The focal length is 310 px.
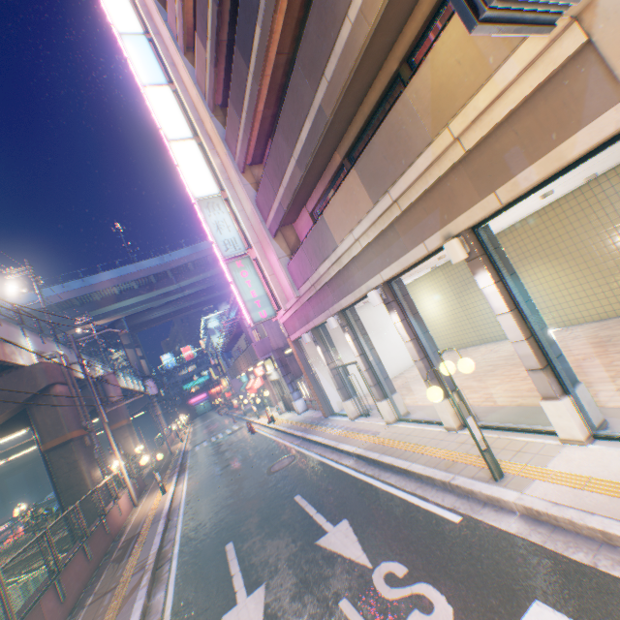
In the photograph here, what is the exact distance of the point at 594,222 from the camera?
9945 millimetres

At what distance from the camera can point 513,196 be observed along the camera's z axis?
15.8ft

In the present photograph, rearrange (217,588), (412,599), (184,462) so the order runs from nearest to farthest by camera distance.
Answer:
1. (412,599)
2. (217,588)
3. (184,462)

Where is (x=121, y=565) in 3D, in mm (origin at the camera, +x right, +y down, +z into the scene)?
(-5907, 8003, 9719)

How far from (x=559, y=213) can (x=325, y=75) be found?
30.2 ft

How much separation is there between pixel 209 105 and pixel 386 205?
1106 centimetres

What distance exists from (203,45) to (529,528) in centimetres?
1672

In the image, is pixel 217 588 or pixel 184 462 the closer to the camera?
pixel 217 588

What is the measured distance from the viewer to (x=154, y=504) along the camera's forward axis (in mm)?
15125

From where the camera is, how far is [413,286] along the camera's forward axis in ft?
58.2

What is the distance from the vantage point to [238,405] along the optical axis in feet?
139

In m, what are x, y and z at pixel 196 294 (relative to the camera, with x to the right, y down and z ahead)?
(-25.82, -3.41, 70.31)

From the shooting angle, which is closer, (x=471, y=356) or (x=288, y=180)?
(x=288, y=180)

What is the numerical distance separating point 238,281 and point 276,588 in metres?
11.7

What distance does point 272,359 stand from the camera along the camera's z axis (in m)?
21.2

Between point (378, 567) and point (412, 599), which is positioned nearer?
point (412, 599)

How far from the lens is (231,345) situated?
3197 centimetres

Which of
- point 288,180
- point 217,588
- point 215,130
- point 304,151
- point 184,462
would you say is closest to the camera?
point 217,588

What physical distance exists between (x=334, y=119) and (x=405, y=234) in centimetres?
388

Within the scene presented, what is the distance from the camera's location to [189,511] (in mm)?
12398

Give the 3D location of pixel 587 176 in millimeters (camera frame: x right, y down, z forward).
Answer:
(7491, -3595, 8367)

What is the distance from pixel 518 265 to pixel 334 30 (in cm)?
1068

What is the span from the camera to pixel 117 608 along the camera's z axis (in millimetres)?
7297
